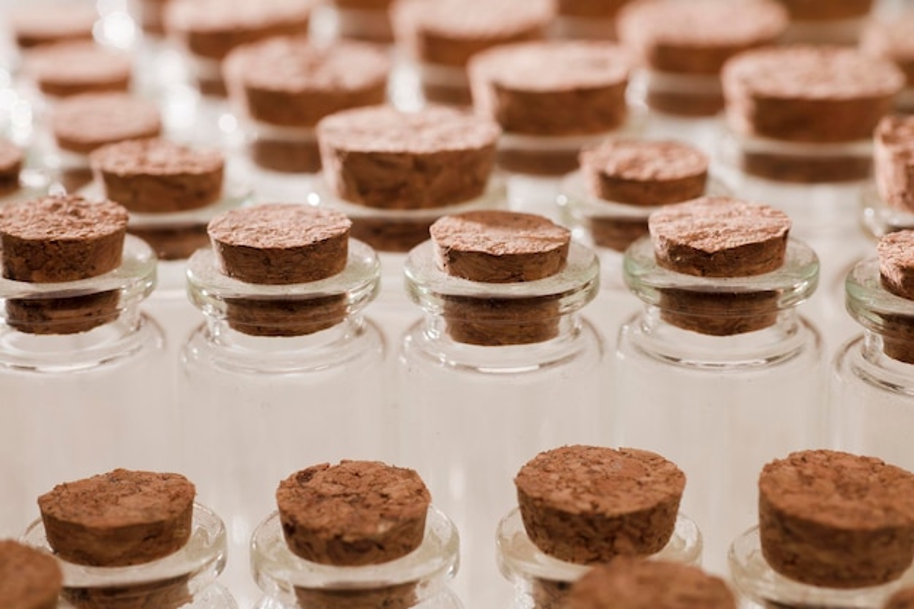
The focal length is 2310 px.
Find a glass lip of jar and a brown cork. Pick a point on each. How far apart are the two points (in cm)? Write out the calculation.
Glass lip of jar: at (362, 577), depth ≈ 21.8 cm
Brown cork: at (809, 94), depth ≈ 29.3 cm
Offset across the image ≈ 7.5 cm
Depth offset = 29.3 − 21.8 = 7.5 cm
Total distance = √(offset across the image² + depth offset²) = √(7.5² + 7.5²) = 10.6 cm
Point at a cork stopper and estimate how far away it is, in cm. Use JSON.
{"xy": [118, 517], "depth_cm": 22.1}
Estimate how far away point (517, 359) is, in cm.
25.1
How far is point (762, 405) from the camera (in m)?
0.256
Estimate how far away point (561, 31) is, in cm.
37.4
